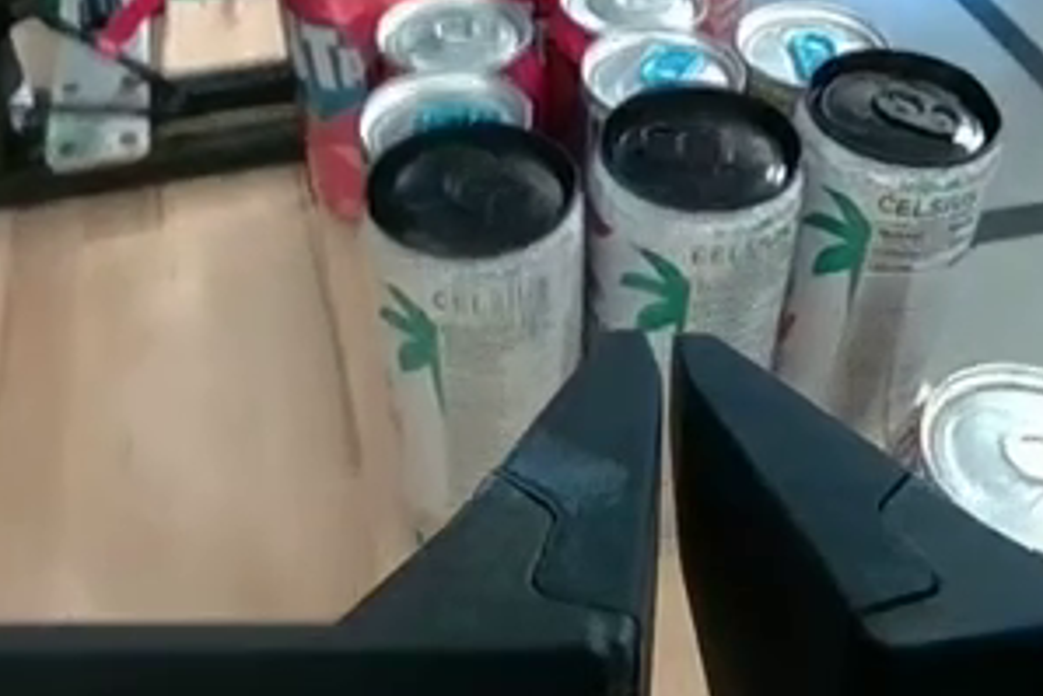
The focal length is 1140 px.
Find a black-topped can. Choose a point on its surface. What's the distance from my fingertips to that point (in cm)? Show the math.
Where the fingertips would meet: at (687, 388), depth: about 10.9 cm
Black-topped can: at (470, 187), depth: about 28.7 cm
Forward = object depth - fingertip depth = 28.7 - 10.9 = 17.8 cm
Right of the fingertips: about -3.7 cm
Down from the fingertips: about -2.0 cm
Straight-line distance = sqrt(forward^2 + right^2 + down^2) = sqrt(17.8^2 + (-3.7)^2 + (-2.0)^2) = 18.3 cm
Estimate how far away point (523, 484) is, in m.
0.07
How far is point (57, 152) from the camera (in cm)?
57.6
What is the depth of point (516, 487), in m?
0.07
